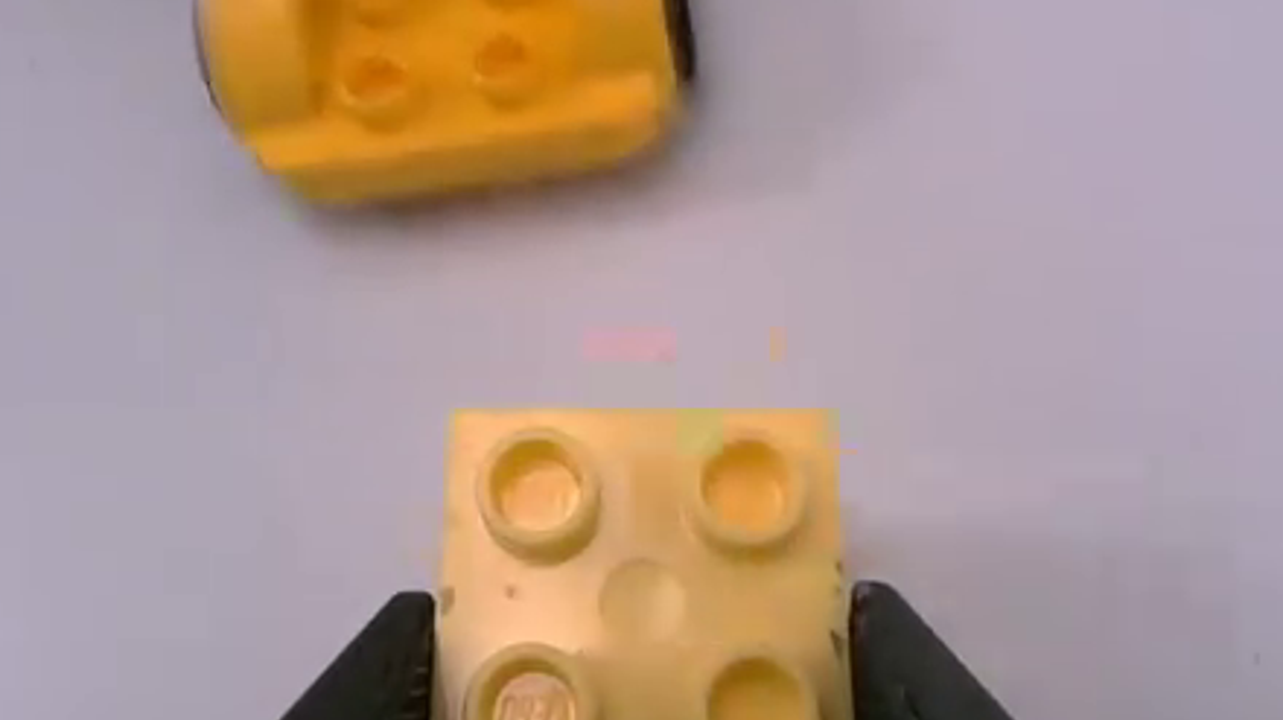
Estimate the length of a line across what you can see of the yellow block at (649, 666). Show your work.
Real span ≈ 3.1 cm
Opposite edges: (438, 666), (847, 666)
Apparent span = 847 − 438 = 409 px
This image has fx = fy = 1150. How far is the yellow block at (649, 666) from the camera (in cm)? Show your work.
Depth = focal length × real span / apparent span = 1150 × 3.1 / 409 = 8.7 cm
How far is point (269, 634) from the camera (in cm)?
12.9
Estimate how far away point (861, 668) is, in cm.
8.6
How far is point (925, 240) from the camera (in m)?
0.14
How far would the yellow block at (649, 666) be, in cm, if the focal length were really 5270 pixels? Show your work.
Depth = focal length × real span / apparent span = 5270 × 3.1 / 409 = 39.9 cm
